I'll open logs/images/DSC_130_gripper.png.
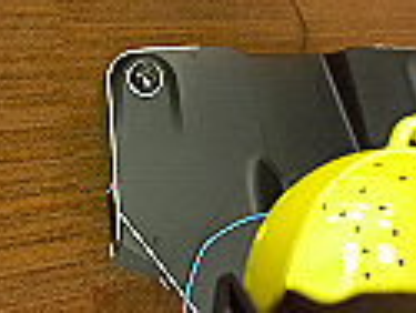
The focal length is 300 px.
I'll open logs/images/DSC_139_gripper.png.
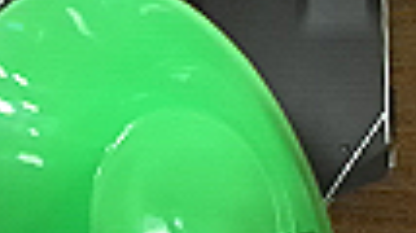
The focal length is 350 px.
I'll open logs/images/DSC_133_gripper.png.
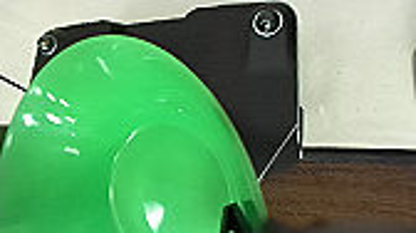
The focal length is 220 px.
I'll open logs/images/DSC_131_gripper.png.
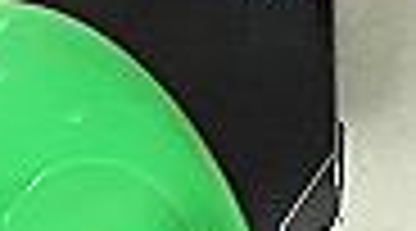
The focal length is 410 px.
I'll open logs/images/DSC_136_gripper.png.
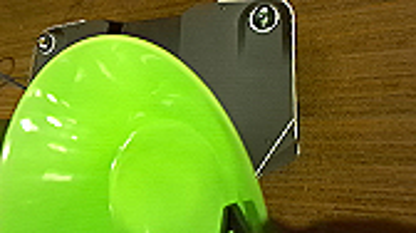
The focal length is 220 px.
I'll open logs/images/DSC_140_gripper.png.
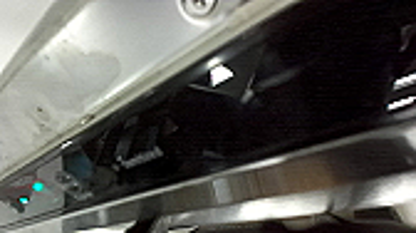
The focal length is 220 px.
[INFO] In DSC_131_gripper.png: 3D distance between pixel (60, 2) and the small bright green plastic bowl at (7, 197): 0.429 m
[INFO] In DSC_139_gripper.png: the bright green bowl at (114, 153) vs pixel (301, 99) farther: Pixel (301, 99)
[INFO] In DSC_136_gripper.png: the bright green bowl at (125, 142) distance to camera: 0.183 m
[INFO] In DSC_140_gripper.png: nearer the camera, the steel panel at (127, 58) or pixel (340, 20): Pixel (340, 20)
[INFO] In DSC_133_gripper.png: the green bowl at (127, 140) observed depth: 0.185 m
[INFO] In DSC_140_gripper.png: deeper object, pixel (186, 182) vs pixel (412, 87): Pixel (186, 182)
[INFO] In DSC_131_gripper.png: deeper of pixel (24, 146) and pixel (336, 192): Pixel (336, 192)
